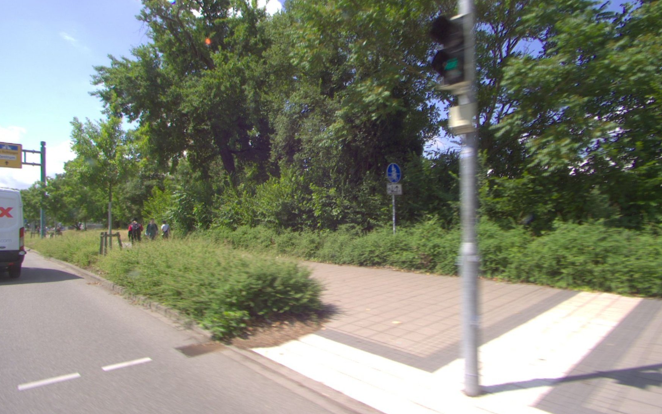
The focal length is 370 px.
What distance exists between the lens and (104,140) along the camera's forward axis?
13.1 meters

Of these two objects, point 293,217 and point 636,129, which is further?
point 293,217

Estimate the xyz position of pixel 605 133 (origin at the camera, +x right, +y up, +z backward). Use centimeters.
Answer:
(562, 145, -783)

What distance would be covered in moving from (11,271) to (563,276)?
1469 cm

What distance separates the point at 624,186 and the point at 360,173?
9405 millimetres

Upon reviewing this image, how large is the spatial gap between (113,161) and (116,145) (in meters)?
1.33

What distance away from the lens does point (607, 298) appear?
22.1 feet

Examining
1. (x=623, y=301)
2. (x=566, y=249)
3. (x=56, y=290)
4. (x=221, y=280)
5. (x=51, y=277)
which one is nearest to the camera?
(x=221, y=280)

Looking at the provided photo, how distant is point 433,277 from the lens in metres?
9.16

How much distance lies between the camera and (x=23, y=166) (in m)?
27.5

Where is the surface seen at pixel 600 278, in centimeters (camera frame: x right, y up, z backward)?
(515, -132, -723)

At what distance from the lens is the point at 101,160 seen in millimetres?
12707

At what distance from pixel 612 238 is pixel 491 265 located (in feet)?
7.83

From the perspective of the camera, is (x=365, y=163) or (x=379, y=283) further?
(x=365, y=163)

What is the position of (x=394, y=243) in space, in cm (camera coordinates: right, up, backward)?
(187, -102, -1097)

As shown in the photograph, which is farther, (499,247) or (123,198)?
(123,198)

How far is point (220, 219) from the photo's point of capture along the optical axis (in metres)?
19.9

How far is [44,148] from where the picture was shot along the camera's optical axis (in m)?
28.5

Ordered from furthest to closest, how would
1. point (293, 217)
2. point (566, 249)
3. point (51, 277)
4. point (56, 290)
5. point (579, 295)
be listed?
point (293, 217), point (51, 277), point (56, 290), point (566, 249), point (579, 295)

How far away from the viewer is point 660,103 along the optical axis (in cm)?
812

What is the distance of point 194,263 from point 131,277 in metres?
2.75

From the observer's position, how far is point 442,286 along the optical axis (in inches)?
315

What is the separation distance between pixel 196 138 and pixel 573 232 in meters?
23.2
